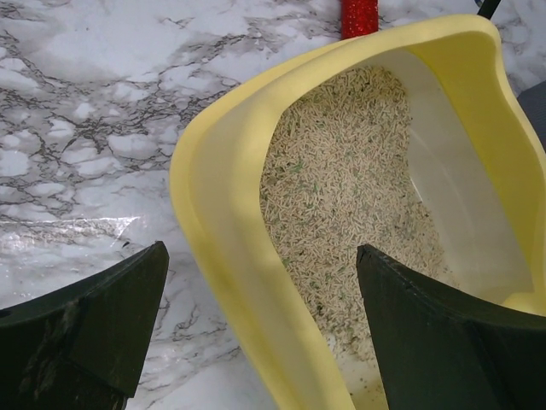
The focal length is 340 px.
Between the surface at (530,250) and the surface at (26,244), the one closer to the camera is the surface at (26,244).
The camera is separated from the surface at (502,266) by 0.343 meters.
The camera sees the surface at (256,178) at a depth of 0.171 meters.
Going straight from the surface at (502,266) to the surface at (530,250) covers 0.039 meters.
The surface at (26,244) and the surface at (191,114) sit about 0.173 meters from each other.
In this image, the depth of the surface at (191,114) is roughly 0.313 meters.
